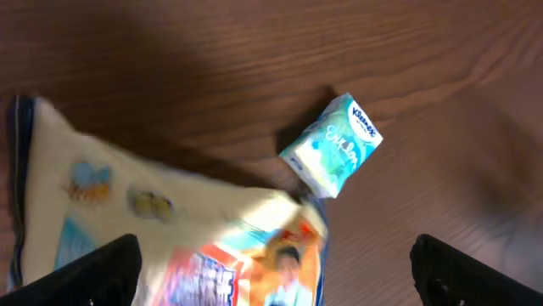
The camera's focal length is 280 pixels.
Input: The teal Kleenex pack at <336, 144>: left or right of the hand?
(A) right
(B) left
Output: A
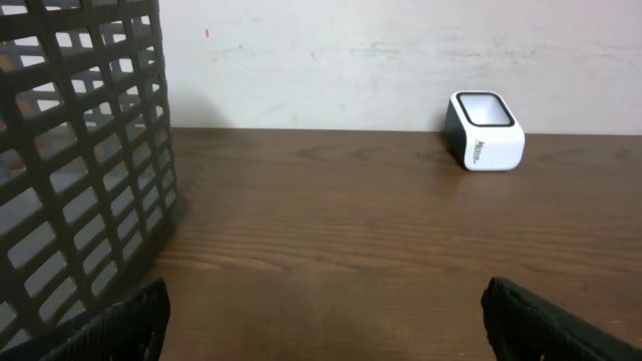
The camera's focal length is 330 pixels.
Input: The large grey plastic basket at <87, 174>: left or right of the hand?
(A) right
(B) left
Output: B
